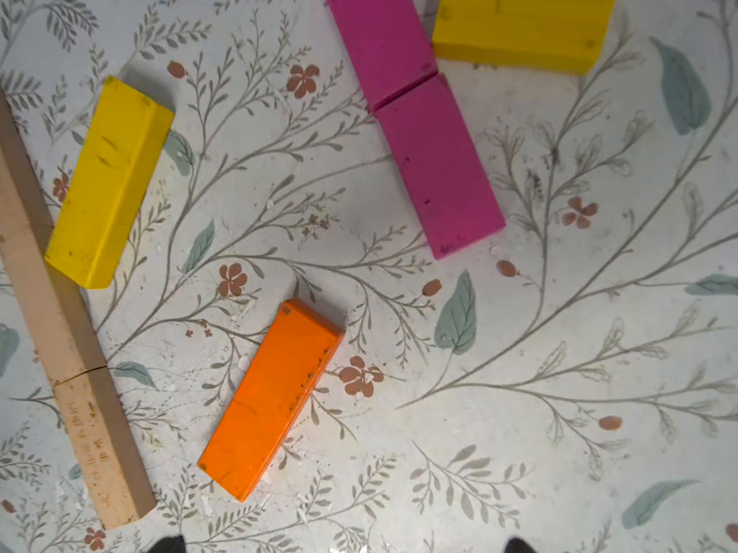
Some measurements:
Operator: To move the view from the pink block @ (427, 134) over to the yellow block @ (129, 124), should the camera pan right or left?
Robot: Left.
Operator: If the image were mirrored left-to-right, which side would the orange block @ (303, 338) be on relative to the pink block @ (427, 134), right or left?
Robot: Right.
Operator: From this camera angle, which side of the orange block @ (303, 338) should you search to find the yellow block @ (129, 124): right or left?
Robot: Left.
